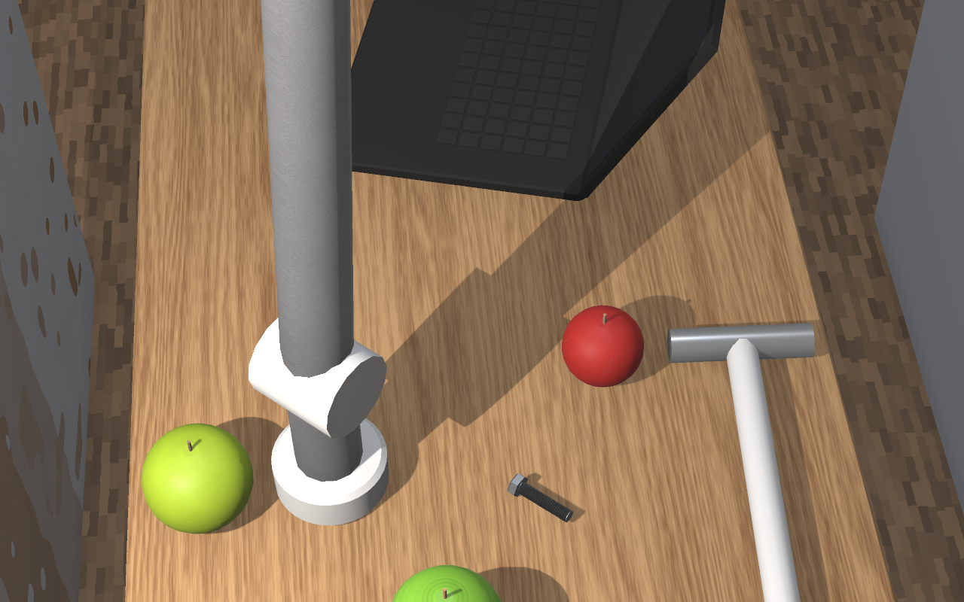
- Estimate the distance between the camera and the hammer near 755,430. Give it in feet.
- The camera is 4.4 ft from the hammer near 755,430.
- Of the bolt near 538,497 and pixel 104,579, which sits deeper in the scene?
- Pixel 104,579 is farther.
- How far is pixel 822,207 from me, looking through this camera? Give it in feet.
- Depth: 8.0 ft.
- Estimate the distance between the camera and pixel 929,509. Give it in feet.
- Approximately 7.0 ft.
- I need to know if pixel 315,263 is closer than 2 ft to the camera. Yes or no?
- no
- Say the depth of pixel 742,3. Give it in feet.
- Its depth is about 8.8 ft.
